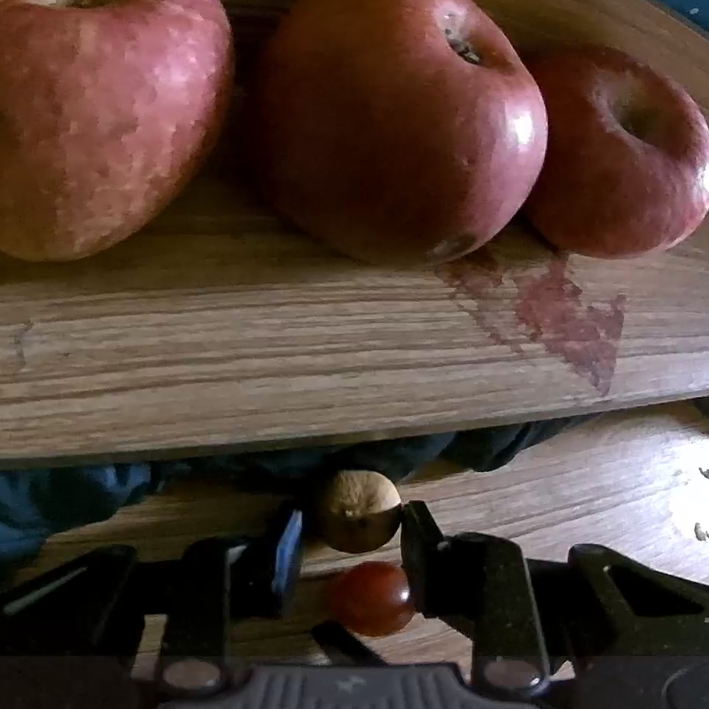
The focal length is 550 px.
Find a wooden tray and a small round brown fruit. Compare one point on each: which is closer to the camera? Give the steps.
Wooden tray: pixel (218, 329), depth ≈ 11.3 cm
Small round brown fruit: pixel (357, 509), depth ≈ 14.7 cm
Compare the depths: 11.3 < 14.7
Answer: wooden tray
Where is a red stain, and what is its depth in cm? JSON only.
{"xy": [537, 307], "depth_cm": 14.6}
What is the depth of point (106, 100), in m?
0.069
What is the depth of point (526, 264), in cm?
15.0
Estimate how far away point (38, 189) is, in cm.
7.4
